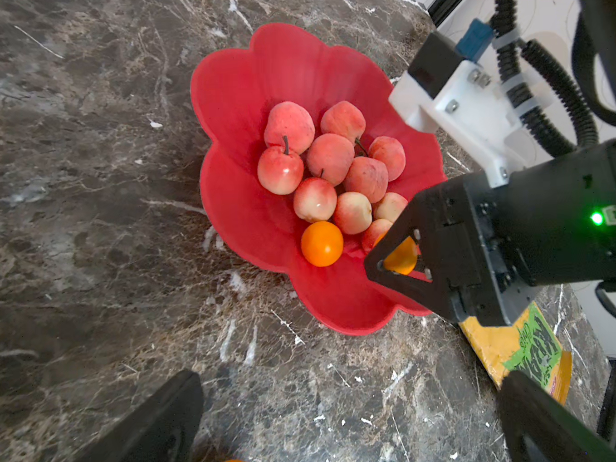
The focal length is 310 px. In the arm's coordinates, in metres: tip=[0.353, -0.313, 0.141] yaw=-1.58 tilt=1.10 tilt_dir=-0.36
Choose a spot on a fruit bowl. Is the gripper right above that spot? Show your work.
Fruit bowl: at (248, 70)
Spot straight below the gripper: (232, 394)
Gap right in the image: about -0.039 m, after correcting for the viewing angle (in raw pixels, the point is right of the landing spot)
Gap up in the image: about 0.202 m
Image right, in the arm's axes = (cos(yaw), sin(yaw)) = (cos(-1.58), sin(-1.58)) = (-0.009, -1.000)
Image up, in the arm's axes = (-sin(yaw), cos(yaw)) = (1.000, -0.009)
Move = gap right * image right + gap up * image up = -0.039 * (-0.009, -1.000) + 0.202 * (1.000, -0.009) = (0.202, 0.037) m
New position = tip + move = (0.353, -0.313) + (0.202, 0.037) = (0.555, -0.276) m
Length of the move = sqrt(0.202^2 + 0.037^2) = 0.205 m
Lined up (within 0.02 m)? 0.205 >= 0.02, so no
